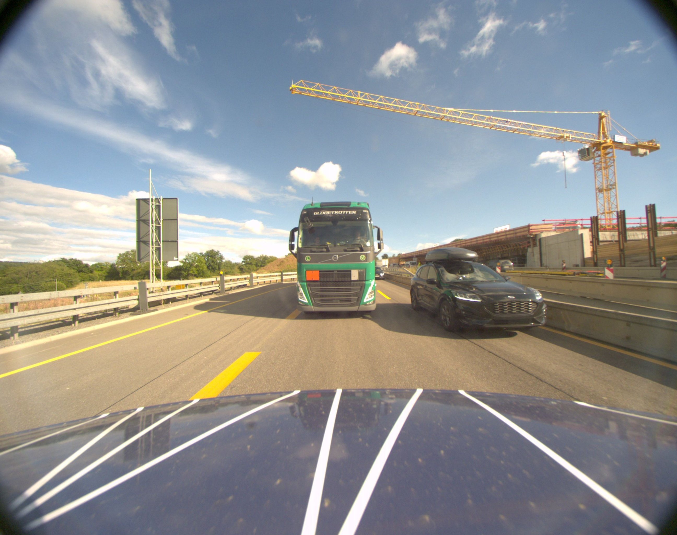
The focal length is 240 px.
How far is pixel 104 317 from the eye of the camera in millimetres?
8812

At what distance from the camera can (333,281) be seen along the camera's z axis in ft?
22.5

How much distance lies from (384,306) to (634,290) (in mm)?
7808

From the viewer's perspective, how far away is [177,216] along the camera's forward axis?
11.3 m

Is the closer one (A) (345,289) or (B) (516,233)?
(A) (345,289)

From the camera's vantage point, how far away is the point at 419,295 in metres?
7.28

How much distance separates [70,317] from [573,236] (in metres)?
38.5

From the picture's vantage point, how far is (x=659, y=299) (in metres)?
6.73

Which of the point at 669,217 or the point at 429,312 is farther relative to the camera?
the point at 669,217

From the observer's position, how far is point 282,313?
8.97 metres

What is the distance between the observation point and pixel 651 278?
53.1 ft

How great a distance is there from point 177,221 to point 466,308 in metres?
12.4

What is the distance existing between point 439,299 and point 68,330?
10693mm

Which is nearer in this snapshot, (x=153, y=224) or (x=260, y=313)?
(x=260, y=313)

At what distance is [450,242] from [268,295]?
153 ft

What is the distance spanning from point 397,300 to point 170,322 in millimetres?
9243

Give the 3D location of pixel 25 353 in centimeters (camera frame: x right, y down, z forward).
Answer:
(-693, 183, 525)

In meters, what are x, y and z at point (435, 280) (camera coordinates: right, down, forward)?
(2.96, 0.31, 7.32)

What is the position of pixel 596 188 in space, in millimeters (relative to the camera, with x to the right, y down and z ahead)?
(52182, -16580, 48244)

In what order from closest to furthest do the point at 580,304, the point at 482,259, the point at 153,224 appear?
the point at 580,304
the point at 153,224
the point at 482,259

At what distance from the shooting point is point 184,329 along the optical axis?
710 centimetres

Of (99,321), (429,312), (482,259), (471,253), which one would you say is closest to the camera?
(429,312)

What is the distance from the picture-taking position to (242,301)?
12.8m
